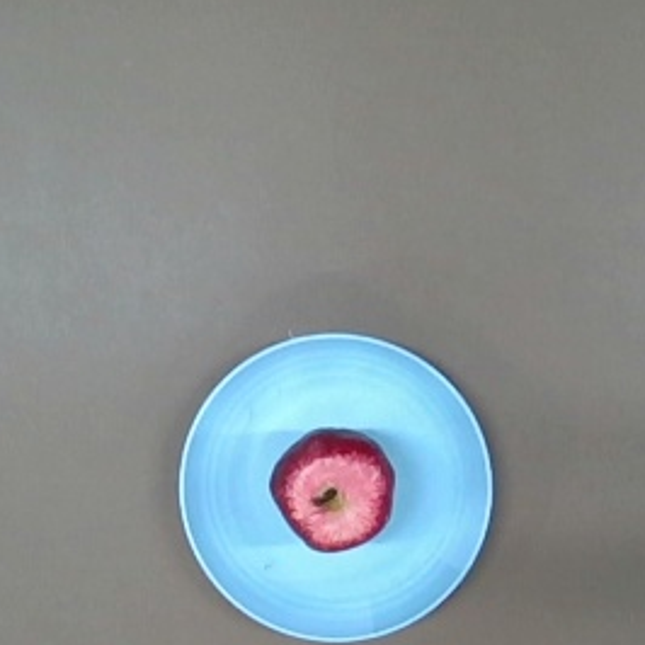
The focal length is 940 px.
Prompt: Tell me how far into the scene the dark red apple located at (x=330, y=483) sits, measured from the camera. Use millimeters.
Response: 535 millimeters

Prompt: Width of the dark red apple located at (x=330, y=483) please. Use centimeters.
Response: 6.7 centimeters

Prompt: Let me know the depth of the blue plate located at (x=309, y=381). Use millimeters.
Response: 604 millimeters

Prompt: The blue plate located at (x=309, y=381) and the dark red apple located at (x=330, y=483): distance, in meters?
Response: 0.095 meters

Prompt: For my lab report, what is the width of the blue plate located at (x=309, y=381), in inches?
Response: 7.8 inches

